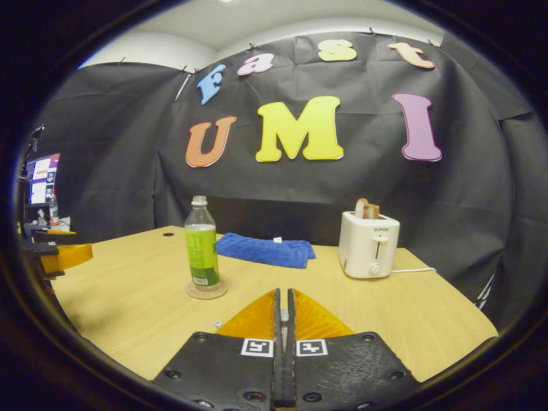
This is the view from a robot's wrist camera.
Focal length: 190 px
Question: Measured from the camera, is the point at x=146, y=278 farther than the point at x=189, y=96?
Answer: no

Question: The point at x=261, y=226 — depth? No need to be exact. Spell it out.
Answer: seventy-four centimetres

Question: Of the point at x=198, y=148 and the point at x=249, y=212, which sits deeper in the scene?
Answer: the point at x=198, y=148

Question: Find the distance between the point at x=189, y=96 and the point at x=340, y=266. No need to be exact. Spell it out.
Answer: one hundred forty-six centimetres

Question: Which is further into the scene, the point at x=340, y=266 or the point at x=289, y=117?
Answer: the point at x=289, y=117

Question: Could you work out the distance between the point at x=249, y=212 and the point at x=146, y=278? No need to be exact. Spell it out.
Answer: fifty centimetres

Question: Compute the norm of the vector from the point at x=198, y=148 to the point at x=261, y=226. No need to be exact. Spell it out.
Answer: sixty centimetres

